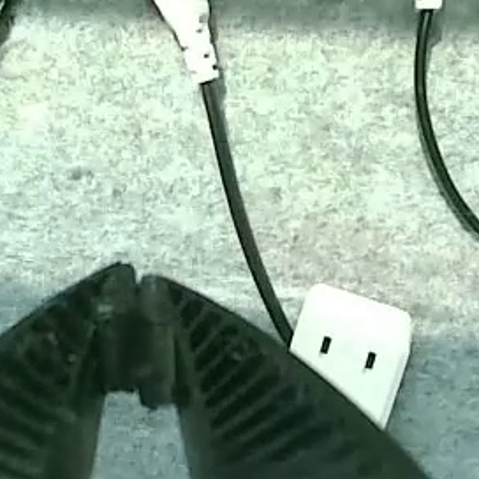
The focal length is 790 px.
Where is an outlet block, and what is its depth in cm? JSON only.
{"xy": [353, 349], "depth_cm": 22.8}
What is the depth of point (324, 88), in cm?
23.5
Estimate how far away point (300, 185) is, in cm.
23.6
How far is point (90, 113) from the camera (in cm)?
24.3
